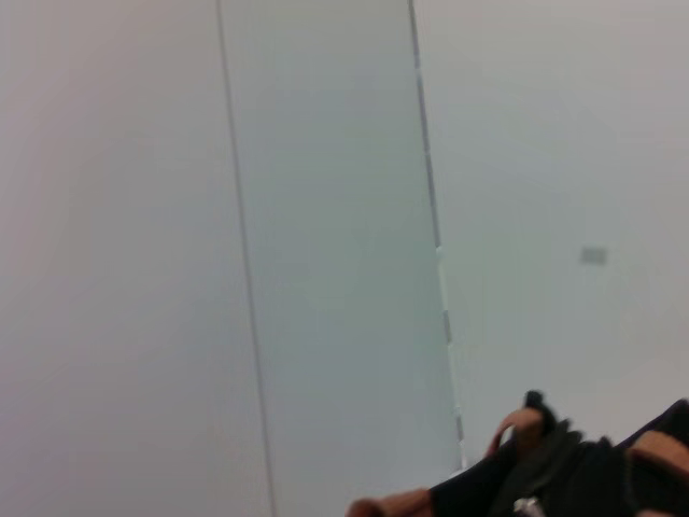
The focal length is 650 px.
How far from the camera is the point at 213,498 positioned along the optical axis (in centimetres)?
53.8

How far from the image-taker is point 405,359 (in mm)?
801

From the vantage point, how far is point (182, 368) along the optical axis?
1.726 ft

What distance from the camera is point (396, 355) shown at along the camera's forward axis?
784 mm

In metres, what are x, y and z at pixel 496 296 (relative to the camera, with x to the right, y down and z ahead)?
(0.213, 0.047, 0.878)

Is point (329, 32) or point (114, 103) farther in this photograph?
point (329, 32)

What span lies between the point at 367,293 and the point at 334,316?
71mm

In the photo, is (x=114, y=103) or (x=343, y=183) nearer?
(x=114, y=103)

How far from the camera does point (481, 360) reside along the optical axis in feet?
2.927

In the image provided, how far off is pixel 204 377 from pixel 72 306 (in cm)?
12.9

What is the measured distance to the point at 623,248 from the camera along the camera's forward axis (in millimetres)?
801

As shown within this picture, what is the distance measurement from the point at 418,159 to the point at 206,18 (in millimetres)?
380

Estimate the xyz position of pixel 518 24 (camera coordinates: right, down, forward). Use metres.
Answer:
(0.228, -0.300, 0.835)

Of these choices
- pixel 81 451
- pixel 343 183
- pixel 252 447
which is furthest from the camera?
pixel 343 183

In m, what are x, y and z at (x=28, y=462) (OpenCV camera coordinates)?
(-0.197, 0.129, 0.424)

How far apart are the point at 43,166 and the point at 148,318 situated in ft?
0.437

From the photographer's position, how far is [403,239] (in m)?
0.828

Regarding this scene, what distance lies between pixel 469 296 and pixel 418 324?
0.334 feet

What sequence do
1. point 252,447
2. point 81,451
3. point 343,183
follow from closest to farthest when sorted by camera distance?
point 81,451
point 252,447
point 343,183

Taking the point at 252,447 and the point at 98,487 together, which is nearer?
the point at 98,487

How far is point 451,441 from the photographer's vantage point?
0.881m

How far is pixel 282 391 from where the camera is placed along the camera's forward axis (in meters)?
0.614

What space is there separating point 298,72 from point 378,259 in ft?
0.758
